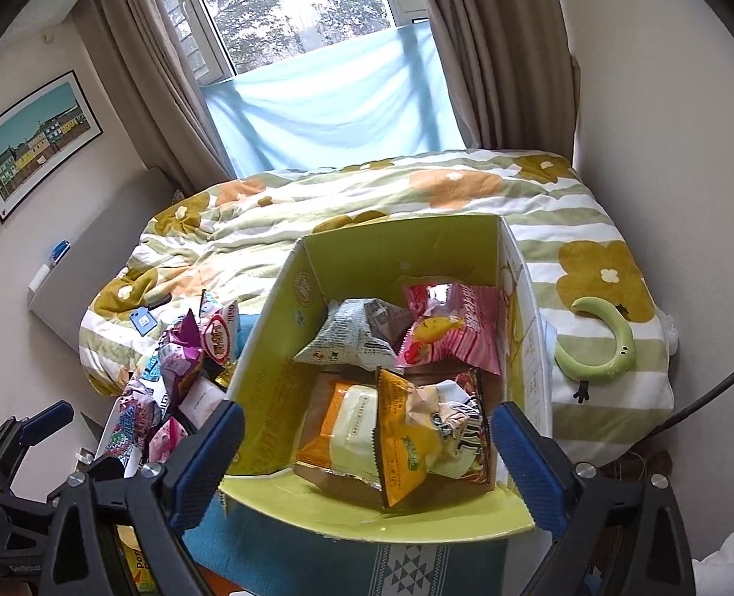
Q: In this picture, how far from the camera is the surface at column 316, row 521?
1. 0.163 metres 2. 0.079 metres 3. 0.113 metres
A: 1. 0.163 metres
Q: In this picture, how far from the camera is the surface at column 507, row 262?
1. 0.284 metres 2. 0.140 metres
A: 1. 0.284 metres
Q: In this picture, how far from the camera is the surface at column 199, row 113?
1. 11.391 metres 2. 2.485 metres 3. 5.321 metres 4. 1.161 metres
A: 4. 1.161 metres
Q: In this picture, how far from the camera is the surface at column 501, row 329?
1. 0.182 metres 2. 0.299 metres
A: 2. 0.299 metres
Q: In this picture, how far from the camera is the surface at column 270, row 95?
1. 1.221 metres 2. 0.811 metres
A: 1. 1.221 metres
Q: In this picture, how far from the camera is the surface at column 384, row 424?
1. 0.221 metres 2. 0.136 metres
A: 1. 0.221 metres
